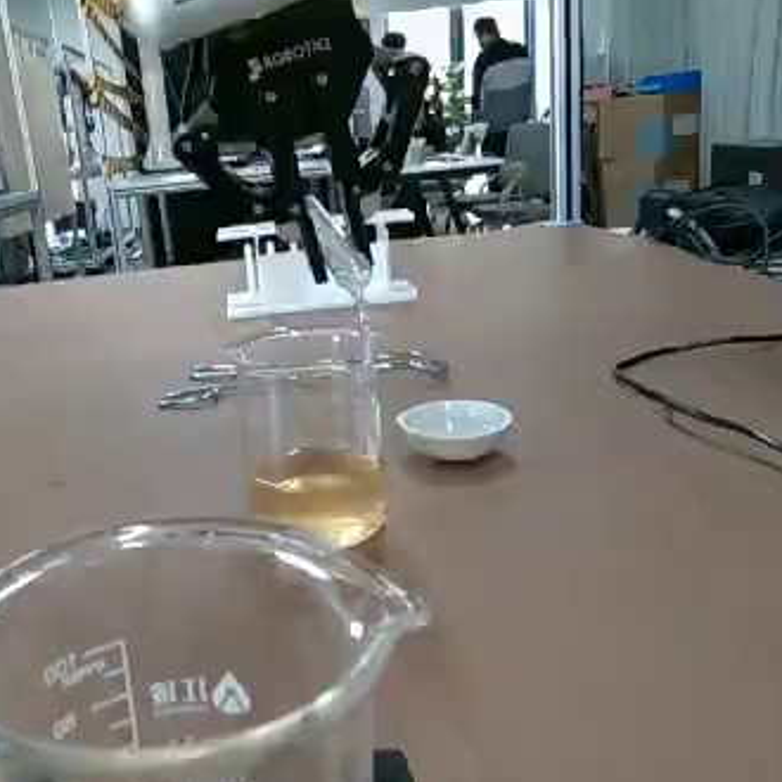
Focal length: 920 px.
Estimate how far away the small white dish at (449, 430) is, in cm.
53.1
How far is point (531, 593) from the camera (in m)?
0.40
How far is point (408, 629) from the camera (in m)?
0.38
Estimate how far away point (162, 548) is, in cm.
15.9
